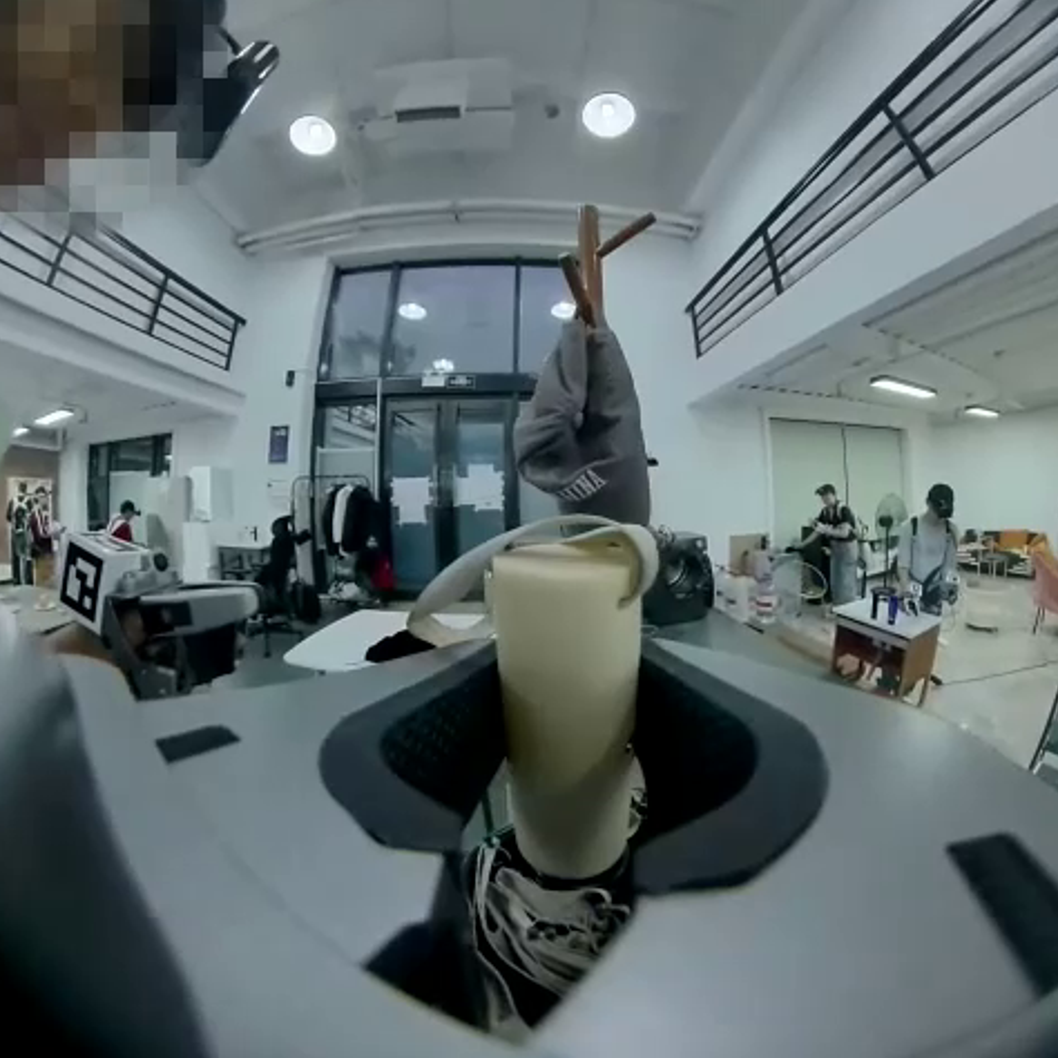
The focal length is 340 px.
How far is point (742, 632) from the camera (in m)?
2.753
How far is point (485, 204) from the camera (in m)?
3.158
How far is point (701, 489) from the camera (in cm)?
379.4
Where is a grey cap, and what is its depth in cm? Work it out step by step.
Position in the image: (579, 436)
Opposite edges: (516, 421), (639, 421)
Size in the image = 639 − 516 = 123 px
True size ≈ 12.6 cm
Distance = focal length × true size / size in the image = 340 × 12.6 / 123 = 34.8 cm
